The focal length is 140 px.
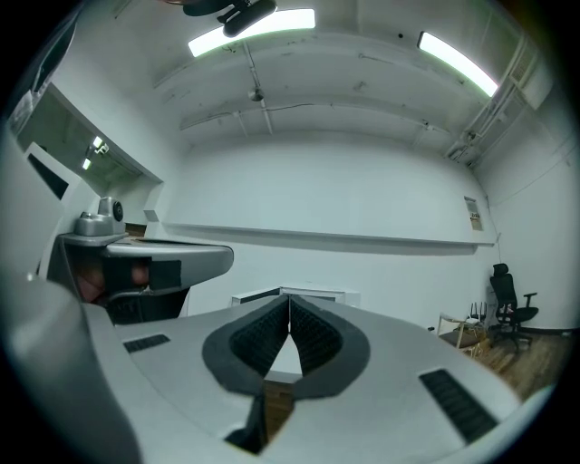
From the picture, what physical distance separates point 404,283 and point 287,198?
4.930ft

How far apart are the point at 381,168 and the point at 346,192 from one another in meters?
0.599

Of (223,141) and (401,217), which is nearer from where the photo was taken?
(401,217)

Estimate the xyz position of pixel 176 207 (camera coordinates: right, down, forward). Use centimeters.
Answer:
(-162.6, -31.0, 161.9)

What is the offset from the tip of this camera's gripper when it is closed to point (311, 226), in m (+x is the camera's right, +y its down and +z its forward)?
(0.210, -0.086, 1.168)

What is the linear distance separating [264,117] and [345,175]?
134.6 centimetres

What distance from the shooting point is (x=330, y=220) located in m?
1.263

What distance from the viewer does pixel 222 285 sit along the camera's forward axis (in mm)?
1364

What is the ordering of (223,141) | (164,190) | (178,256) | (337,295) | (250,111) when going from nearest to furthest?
(178,256) < (337,295) < (250,111) < (164,190) < (223,141)

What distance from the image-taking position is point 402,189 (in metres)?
1.245

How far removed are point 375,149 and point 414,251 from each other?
4.321 ft

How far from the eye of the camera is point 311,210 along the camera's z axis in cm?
131.8

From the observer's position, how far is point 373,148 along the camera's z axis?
145.6 cm

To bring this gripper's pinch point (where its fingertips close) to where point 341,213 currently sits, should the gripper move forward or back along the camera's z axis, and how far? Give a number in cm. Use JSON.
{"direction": "forward", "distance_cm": 116.1}

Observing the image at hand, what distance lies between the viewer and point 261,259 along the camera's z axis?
1.387m

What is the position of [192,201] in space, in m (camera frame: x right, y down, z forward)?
(-1.305, -0.376, 1.593)

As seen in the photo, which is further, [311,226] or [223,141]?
[223,141]

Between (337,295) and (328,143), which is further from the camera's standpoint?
(328,143)

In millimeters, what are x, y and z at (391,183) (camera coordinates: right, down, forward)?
(1135, -517, 1286)

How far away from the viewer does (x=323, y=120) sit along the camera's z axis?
1513mm

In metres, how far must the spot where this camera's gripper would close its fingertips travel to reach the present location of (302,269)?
1.251

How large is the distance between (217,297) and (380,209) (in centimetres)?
195.9

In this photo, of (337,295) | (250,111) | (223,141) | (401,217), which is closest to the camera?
(337,295)

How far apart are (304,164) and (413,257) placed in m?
1.603

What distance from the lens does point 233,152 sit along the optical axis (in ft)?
5.711

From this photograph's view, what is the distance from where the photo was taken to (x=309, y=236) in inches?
54.66

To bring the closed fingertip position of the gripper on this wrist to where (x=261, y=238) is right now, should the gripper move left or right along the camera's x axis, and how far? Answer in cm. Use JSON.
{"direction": "left", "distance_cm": 29.9}
